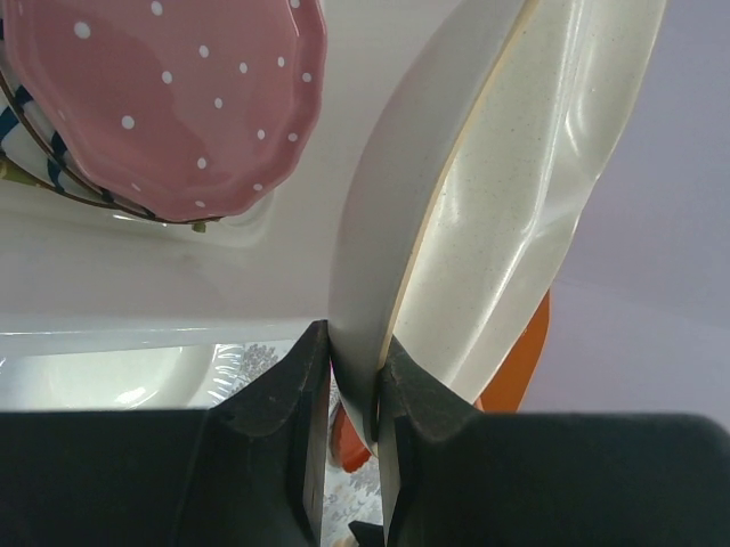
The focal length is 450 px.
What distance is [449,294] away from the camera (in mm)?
196

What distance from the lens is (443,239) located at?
7.47 inches

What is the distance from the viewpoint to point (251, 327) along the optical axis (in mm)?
200

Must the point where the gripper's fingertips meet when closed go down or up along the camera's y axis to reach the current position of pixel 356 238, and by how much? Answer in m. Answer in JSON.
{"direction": "up", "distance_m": 0.028}

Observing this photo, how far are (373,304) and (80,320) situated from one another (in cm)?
10.1

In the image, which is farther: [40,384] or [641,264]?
[641,264]

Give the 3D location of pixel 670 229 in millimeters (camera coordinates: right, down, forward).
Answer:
(469, -72, 661)

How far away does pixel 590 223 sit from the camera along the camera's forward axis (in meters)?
0.748

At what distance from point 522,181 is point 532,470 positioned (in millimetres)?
193

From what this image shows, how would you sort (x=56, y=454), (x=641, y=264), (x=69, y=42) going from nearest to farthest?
(x=56, y=454) < (x=69, y=42) < (x=641, y=264)

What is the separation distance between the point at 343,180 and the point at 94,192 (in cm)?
18.6

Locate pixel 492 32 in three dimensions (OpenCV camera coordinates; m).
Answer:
(0.027, -0.049, 0.088)

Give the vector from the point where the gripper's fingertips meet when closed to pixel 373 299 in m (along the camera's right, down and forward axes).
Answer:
(0.005, -0.013, -0.048)

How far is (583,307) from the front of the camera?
98.3 centimetres

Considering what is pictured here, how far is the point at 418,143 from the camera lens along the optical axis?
0.095 m

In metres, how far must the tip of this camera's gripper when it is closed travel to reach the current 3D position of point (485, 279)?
0.089

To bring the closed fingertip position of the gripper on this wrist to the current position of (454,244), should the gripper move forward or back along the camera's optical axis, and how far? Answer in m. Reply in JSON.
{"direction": "forward", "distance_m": 0.045}

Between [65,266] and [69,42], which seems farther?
[65,266]

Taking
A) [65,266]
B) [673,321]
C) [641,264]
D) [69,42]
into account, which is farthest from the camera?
[673,321]

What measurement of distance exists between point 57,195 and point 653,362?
102.1 centimetres

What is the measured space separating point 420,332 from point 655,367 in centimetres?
91.7

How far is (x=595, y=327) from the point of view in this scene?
37.68 inches

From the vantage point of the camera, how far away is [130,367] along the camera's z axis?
1.104 ft

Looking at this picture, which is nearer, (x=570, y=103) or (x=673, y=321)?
(x=570, y=103)

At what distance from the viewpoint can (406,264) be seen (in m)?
0.090

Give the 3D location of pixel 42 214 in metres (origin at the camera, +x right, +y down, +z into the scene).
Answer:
(-0.174, -0.035, 0.245)

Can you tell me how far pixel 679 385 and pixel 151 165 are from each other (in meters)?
0.996
